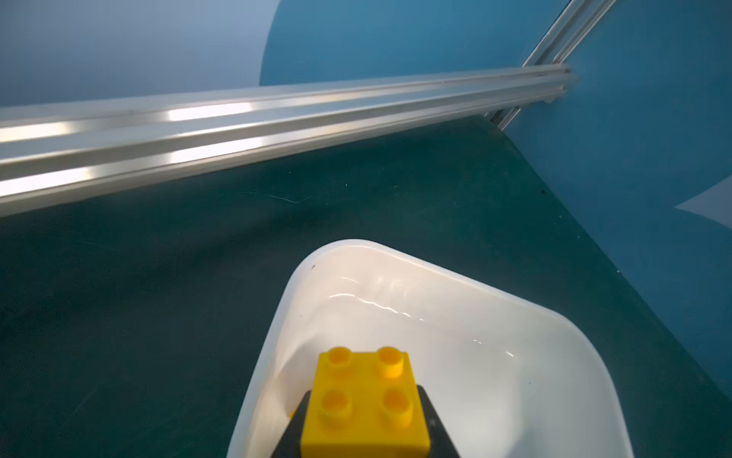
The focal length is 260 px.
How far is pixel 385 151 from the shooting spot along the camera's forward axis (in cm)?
30.3

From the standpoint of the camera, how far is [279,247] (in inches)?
8.48

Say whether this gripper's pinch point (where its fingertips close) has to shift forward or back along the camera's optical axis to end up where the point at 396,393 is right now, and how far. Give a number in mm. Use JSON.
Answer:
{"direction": "back", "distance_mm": 17}

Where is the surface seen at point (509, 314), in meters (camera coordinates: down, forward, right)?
(0.049, 0.196, 0.113)

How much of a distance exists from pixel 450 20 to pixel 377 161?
0.178m

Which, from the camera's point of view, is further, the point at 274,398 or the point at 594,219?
the point at 594,219

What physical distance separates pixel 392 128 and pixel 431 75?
2.64 inches

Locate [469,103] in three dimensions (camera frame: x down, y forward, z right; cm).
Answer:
(-14.8, 28.6, 12.0)

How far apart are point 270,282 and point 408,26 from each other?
287 mm

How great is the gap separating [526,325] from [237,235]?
24.0 centimetres

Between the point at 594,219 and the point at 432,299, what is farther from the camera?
the point at 594,219

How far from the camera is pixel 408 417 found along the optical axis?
0.072 m

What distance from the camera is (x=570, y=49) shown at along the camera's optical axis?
13.69 inches

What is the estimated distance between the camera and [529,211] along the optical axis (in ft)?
1.144

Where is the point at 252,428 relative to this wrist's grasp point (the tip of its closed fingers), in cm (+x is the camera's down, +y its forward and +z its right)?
(2.5, 2.0, -4.8)

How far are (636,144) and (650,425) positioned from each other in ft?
1.012

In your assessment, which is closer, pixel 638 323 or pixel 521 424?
pixel 521 424

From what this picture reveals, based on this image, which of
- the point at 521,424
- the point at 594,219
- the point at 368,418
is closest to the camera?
the point at 368,418

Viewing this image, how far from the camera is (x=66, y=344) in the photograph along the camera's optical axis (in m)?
0.151

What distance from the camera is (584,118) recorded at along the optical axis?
0.364 m

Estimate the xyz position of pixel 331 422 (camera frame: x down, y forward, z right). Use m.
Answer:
(0.045, 0.071, -0.008)

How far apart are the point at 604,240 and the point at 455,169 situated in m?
0.259

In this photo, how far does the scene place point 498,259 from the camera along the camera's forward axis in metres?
0.289

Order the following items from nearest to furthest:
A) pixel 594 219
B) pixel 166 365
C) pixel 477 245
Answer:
pixel 166 365 < pixel 477 245 < pixel 594 219

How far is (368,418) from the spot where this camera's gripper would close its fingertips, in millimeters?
22

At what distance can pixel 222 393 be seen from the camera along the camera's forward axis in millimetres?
164

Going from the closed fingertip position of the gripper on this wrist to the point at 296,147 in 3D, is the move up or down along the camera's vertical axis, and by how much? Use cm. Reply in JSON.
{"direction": "up", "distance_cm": 12.3}
